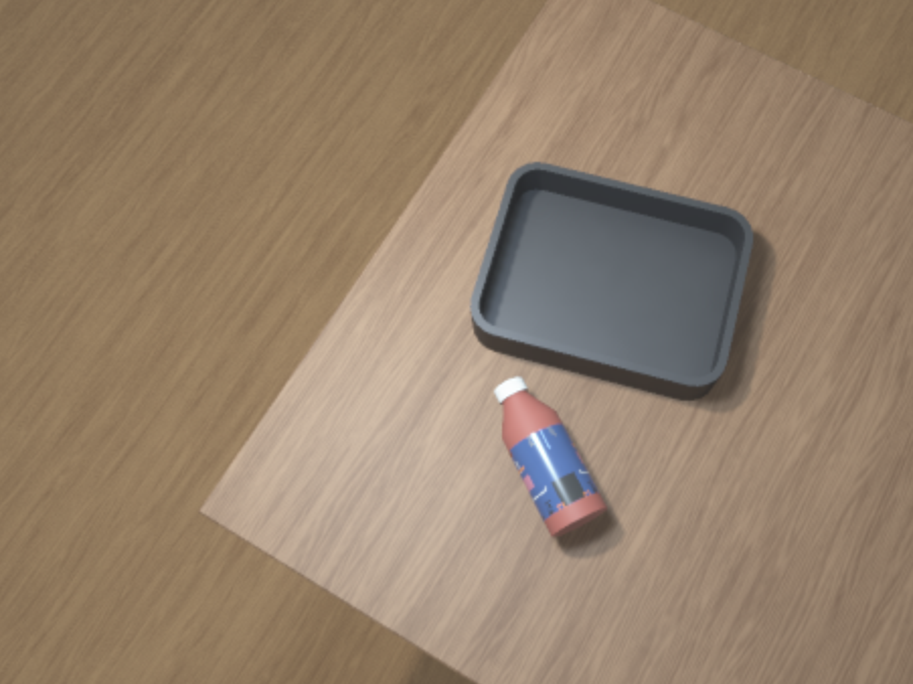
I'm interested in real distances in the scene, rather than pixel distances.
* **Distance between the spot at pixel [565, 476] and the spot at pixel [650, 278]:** 23.6 cm
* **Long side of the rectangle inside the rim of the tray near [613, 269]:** 23.3 cm
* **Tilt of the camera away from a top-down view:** 19 deg
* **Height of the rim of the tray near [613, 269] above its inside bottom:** 4.4 cm
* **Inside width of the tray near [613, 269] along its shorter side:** 17.4 cm
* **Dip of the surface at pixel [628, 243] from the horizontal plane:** 0 deg
